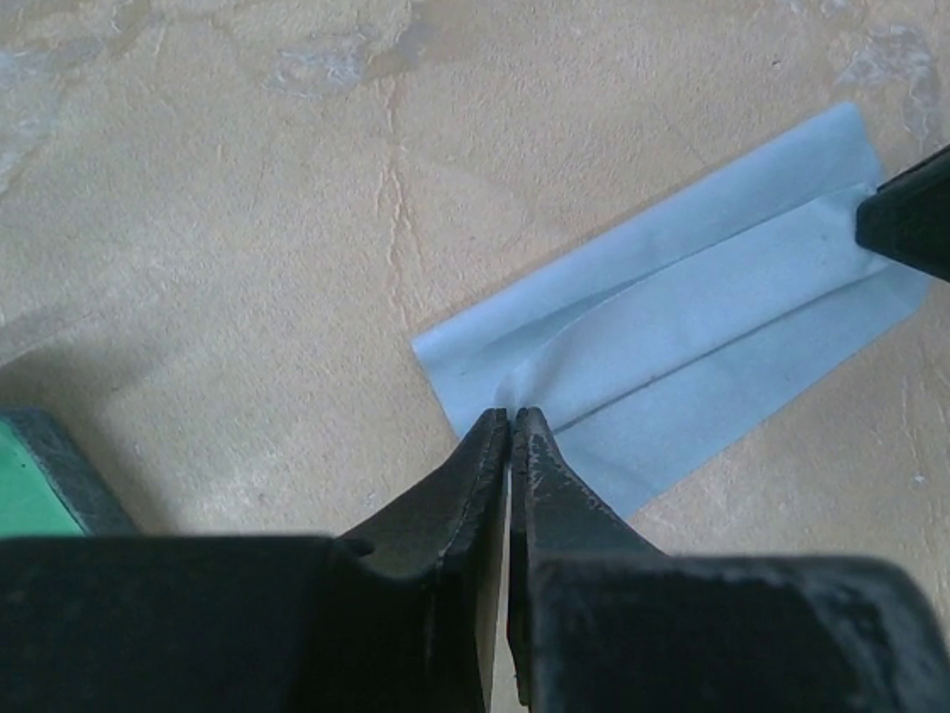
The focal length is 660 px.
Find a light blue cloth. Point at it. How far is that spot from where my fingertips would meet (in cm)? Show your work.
Where the fingertips would meet: at (512, 423), depth ≈ 14.8 cm
Light blue cloth: at (669, 332), depth ≈ 17.6 cm
Ahead = object depth - fingertip depth = 17.6 - 14.8 = 2.8 cm
Right of the fingertips ≈ 4.0 cm
Down from the fingertips ≈ -1.9 cm
Straight-line distance = √(ahead² + right² + down²) = √(2.8² + 4.0² + (-1.9)²) = 5.2 cm
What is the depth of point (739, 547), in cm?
17.7
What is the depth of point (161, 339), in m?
0.158
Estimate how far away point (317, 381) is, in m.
0.163
